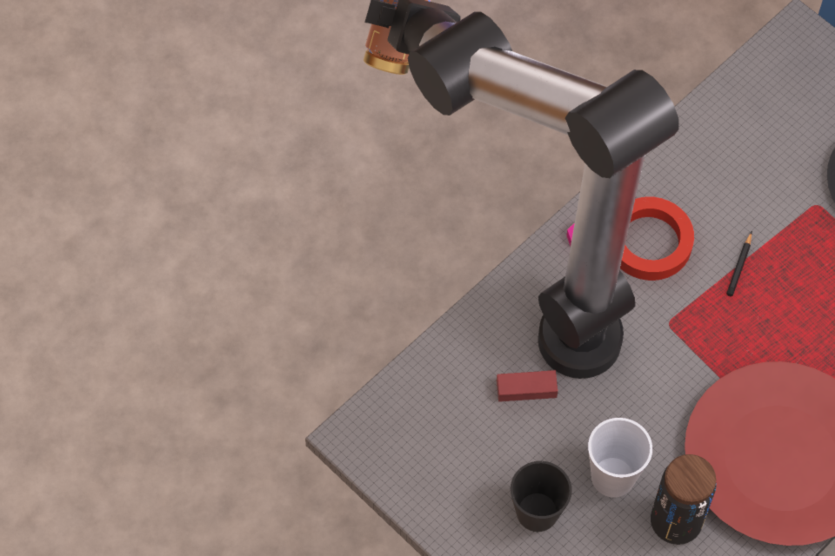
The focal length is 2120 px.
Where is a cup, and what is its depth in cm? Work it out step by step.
Pixel: (617, 455)
Opposite edges: (594, 485), (636, 423)
Apparent size = sqrt((636 - 594)^2 + (485 - 423)^2) = 75 px
Real size ≈ 9.4 cm
Depth = focal length * real size / apparent size = 2120 * 9.4 / 75 = 265.7 cm
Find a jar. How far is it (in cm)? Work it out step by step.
Pixel: (683, 499)
Opposite edges: (657, 490), (708, 508)
Apparent size = sqrt((708 - 657)^2 + (508 - 490)^2) = 54 px
Real size ≈ 6.2 cm
Depth = focal length * real size / apparent size = 2120 * 6.2 / 54 = 243.4 cm
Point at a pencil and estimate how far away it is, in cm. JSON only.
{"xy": [739, 267], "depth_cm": 273.9}
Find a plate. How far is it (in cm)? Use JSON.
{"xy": [771, 451], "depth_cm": 262.8}
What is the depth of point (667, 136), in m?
2.21
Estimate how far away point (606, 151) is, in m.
2.17
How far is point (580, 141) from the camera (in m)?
2.22
